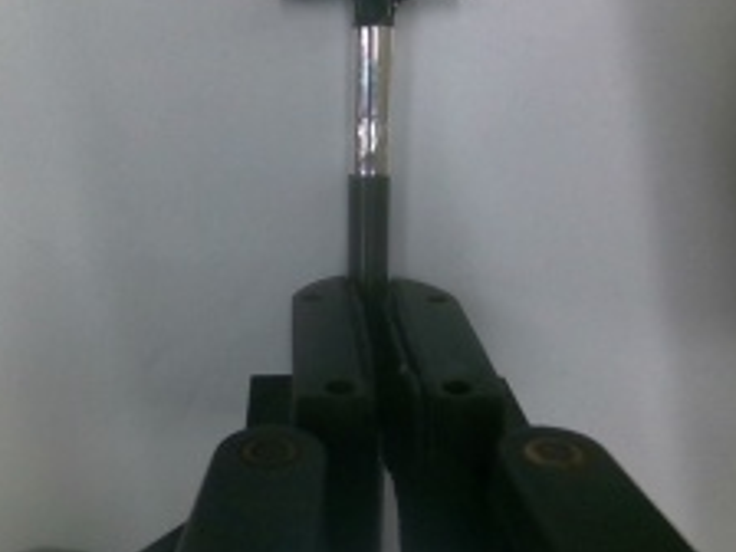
Prompt: I'm wondering how far the surface at 668,382 is from the brush at 366,83. Reply in plain English.
Response: As the crow flies, the brush at 366,83 to the surface at 668,382 is 6.5 centimeters.

Prompt: I'm wondering how far the surface at 257,50 is from the surface at 566,241. Reply in plain English.
Response: As the crow flies, the surface at 566,241 to the surface at 257,50 is 5.3 centimeters.

Prompt: I'm wondering how far the surface at 77,478 is from the surface at 501,474. Reply in plain English.
Response: As the crow flies, the surface at 501,474 to the surface at 77,478 is 7.6 centimeters.

Prompt: I'm wondering how far the surface at 310,192 is from the surface at 47,412. Reply in plain English.
Response: As the crow flies, the surface at 47,412 to the surface at 310,192 is 5.5 centimeters.

Prompt: Check whether the distance from the camera to the brush at 366,83 is below 4 centimeters.
Response: No.

